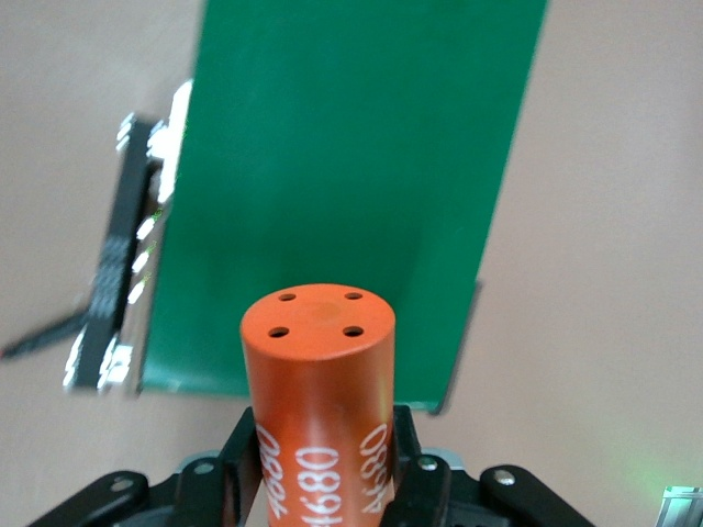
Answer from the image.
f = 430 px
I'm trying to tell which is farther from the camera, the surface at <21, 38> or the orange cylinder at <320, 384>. the surface at <21, 38>
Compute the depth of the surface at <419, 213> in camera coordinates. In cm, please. ~20.3 centimeters
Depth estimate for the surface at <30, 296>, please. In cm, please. ~22.5 centimeters
